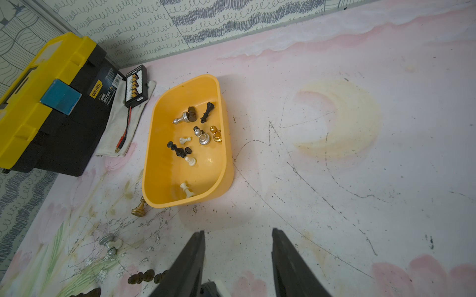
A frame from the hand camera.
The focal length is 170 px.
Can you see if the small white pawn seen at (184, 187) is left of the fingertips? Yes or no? Yes
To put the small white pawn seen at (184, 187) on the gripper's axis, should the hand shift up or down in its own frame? Down
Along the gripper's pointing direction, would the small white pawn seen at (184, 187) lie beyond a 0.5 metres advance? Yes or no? No
